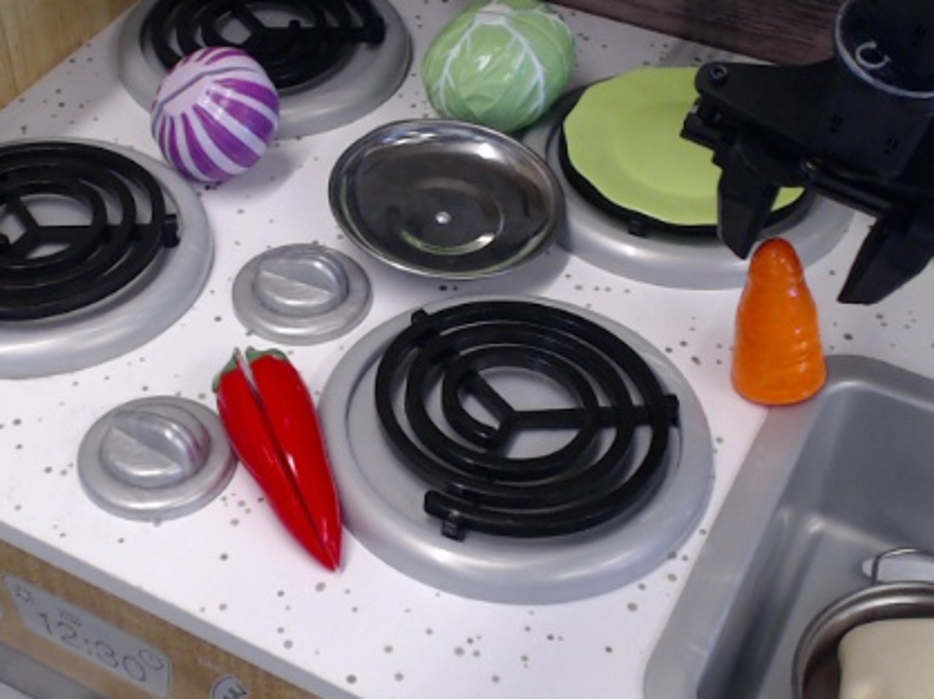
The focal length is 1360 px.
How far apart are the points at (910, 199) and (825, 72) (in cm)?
4.7
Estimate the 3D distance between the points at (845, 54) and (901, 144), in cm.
3.7
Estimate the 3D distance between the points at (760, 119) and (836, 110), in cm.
2.7
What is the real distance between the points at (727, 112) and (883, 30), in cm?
7.5
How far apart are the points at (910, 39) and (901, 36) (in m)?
0.003
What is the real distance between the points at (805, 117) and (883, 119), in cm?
3.0
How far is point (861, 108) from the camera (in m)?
0.382
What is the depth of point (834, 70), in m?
0.416
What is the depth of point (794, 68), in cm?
41.6
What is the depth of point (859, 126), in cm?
38.8
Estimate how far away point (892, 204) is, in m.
0.417
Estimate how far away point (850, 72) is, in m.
0.374
